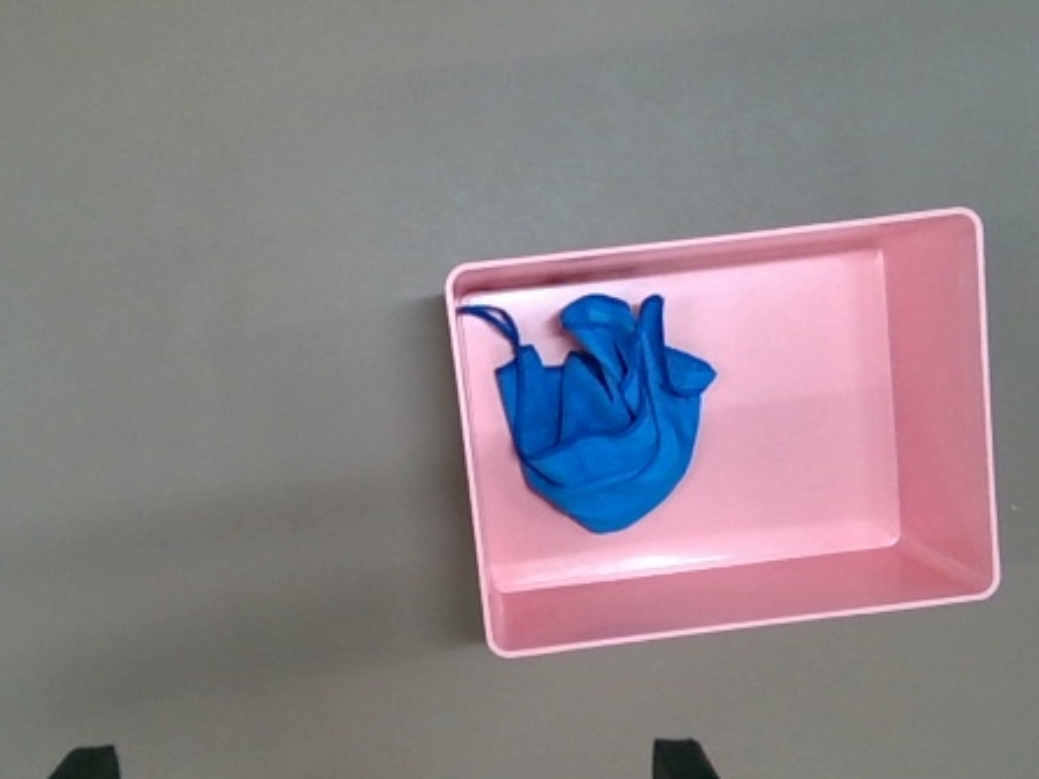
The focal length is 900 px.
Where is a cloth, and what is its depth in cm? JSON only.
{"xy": [600, 410], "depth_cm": 61.7}
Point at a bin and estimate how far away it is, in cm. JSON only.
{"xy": [721, 610], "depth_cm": 58.5}
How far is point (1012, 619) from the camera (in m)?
0.660
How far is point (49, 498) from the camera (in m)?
0.639
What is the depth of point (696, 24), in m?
0.606
